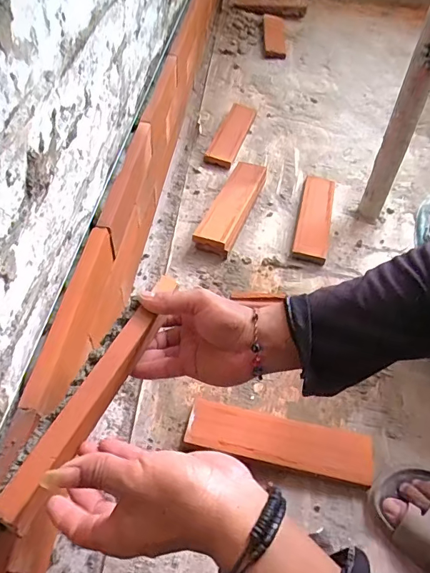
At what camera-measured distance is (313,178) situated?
0.84 meters

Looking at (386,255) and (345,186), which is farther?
(345,186)

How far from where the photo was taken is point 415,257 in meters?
0.36

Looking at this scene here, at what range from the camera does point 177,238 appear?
0.74 meters

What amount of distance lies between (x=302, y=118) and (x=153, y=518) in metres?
0.93

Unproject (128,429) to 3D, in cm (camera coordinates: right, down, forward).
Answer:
(-11.1, 18.4, 54.4)

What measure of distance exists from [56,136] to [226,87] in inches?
29.56

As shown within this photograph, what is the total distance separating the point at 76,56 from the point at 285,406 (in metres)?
0.48

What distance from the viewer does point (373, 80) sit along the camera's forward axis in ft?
3.68

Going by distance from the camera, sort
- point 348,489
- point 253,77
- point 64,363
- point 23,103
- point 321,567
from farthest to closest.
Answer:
point 253,77, point 348,489, point 64,363, point 23,103, point 321,567

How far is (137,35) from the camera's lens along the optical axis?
0.61m

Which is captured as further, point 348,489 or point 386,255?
point 386,255

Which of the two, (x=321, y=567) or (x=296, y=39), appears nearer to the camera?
(x=321, y=567)

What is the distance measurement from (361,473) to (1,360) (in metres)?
0.42

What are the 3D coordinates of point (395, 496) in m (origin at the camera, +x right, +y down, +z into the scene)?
(0.211, 0.245, 0.496)

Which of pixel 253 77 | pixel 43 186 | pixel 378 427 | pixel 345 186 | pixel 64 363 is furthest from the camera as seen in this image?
pixel 253 77

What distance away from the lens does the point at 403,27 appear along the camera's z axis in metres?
1.22

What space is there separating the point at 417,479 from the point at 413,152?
68.8 centimetres

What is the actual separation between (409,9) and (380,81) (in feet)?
1.03

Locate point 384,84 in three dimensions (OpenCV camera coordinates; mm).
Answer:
(449, -535, 1123)

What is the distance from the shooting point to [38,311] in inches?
16.05

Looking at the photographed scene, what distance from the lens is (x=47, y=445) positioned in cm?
30.0

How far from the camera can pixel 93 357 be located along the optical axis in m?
0.35
